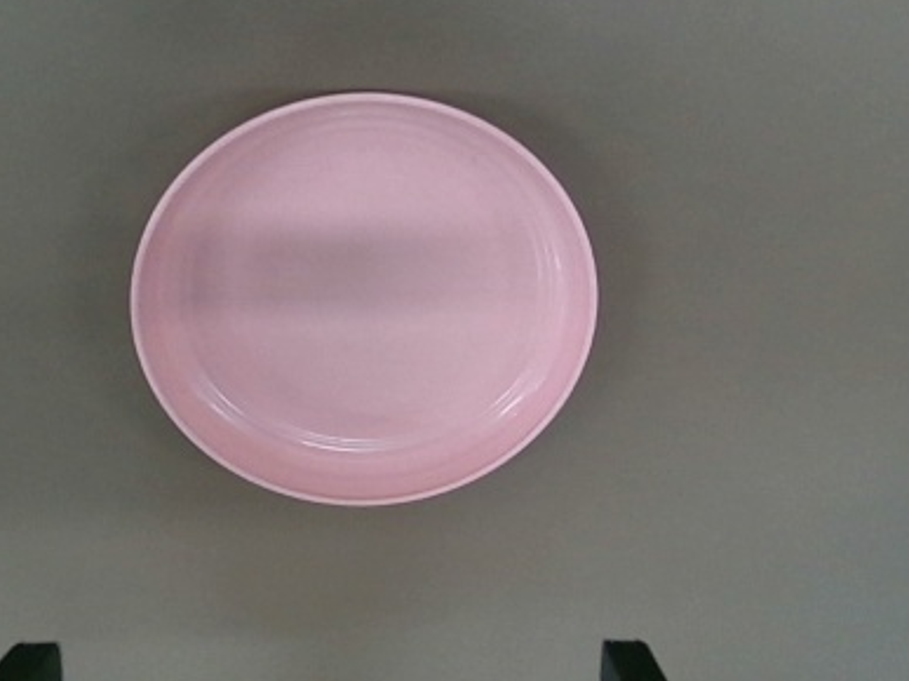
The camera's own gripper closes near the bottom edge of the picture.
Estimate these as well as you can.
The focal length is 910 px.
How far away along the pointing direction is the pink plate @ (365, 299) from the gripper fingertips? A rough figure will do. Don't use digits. two hundred fifty-three millimetres
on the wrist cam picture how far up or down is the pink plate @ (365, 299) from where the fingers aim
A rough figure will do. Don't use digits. forty-eight millimetres up
